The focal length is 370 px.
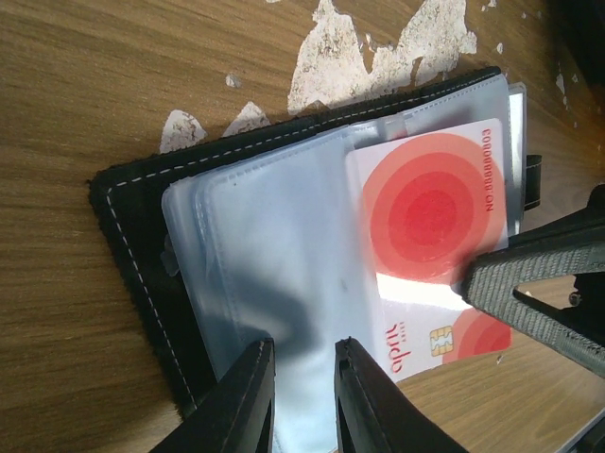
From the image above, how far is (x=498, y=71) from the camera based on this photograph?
0.145m

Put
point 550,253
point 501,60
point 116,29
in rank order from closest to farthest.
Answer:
point 116,29 → point 550,253 → point 501,60

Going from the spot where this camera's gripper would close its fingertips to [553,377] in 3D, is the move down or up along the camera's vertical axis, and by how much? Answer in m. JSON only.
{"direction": "down", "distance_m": 0.073}

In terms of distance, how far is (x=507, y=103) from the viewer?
13.1cm

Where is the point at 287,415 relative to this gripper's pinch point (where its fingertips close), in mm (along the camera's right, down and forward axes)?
(-4, 16, 5)

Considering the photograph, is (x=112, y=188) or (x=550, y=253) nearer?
(x=112, y=188)

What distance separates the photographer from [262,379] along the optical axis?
3.03 inches

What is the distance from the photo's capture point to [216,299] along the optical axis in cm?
8.4

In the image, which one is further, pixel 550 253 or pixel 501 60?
pixel 501 60

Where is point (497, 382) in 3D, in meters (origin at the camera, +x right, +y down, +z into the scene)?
(0.112, 0.087, 0.209)

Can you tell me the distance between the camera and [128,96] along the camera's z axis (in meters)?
0.076

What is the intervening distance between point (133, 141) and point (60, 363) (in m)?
0.049

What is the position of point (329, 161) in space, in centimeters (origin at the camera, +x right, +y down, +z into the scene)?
(0.7, -1.8, 9.5)

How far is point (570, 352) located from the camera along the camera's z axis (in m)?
0.123

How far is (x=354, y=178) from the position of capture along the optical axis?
10.3 centimetres

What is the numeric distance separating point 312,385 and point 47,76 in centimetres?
9.5

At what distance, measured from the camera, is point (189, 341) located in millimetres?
88

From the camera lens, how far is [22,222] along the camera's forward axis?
0.069 metres

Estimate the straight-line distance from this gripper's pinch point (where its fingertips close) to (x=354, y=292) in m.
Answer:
0.025

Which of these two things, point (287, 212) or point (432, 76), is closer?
point (287, 212)

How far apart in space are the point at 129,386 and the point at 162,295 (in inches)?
0.93

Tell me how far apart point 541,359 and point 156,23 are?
285 mm

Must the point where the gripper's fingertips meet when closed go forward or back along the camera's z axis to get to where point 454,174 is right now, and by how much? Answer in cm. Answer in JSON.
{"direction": "forward", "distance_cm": 1.9}

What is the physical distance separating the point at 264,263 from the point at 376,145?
0.047 m

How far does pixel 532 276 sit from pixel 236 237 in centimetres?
9.9

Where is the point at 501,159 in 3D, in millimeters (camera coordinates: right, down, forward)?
(64, -23, 117)

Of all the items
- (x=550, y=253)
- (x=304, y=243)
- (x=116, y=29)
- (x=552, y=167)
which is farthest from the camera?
(x=552, y=167)
